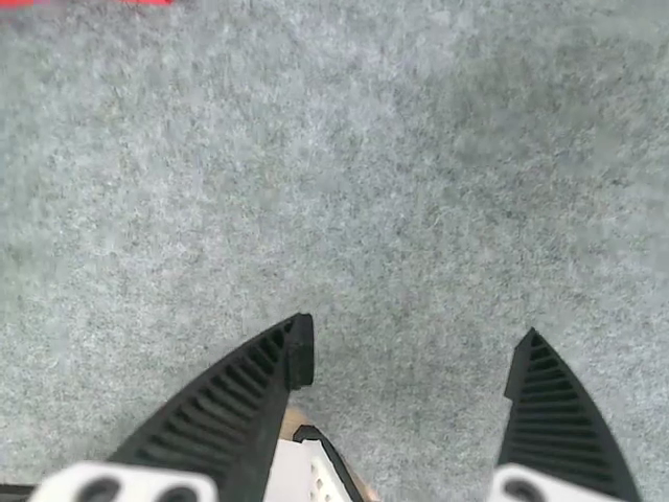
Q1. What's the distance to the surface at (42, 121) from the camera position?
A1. 22.1 cm.

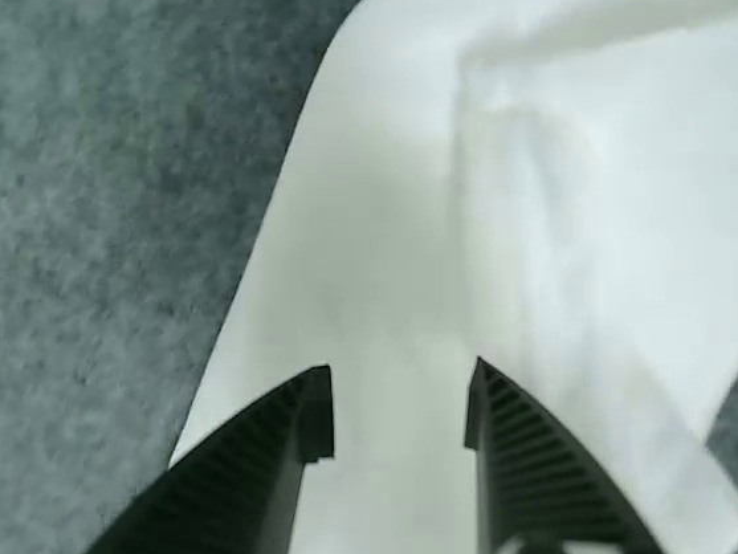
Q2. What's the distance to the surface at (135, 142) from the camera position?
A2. 16.8 cm.

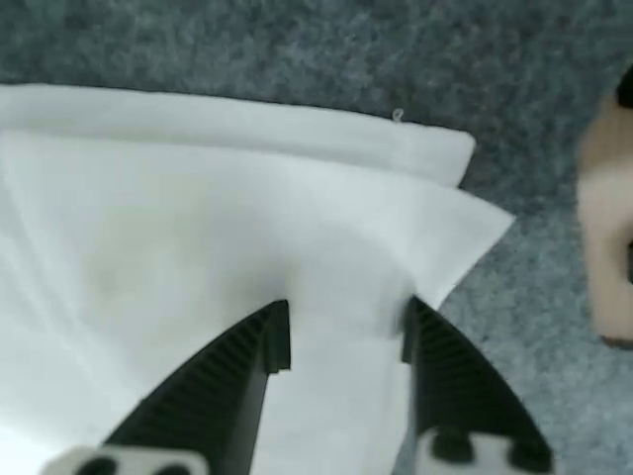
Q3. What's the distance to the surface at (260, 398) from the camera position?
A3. 10.9 cm.

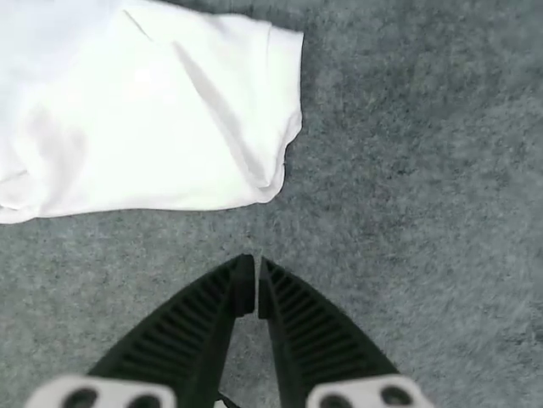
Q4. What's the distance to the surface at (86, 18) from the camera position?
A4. 22.9 cm.

